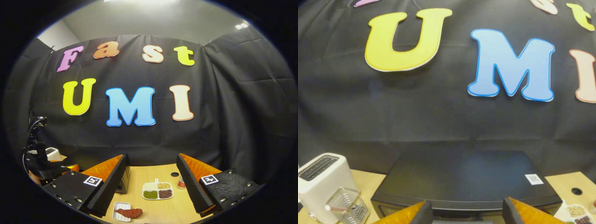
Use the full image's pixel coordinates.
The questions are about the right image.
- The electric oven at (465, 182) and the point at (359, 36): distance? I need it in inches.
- 28.4 inches
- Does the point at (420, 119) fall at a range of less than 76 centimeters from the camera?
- yes
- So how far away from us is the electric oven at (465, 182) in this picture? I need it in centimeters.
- 26.4 centimeters
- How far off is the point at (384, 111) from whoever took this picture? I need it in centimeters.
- 55.2 centimeters
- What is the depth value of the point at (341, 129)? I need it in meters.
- 0.553 meters
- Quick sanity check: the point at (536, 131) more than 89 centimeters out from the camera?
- no
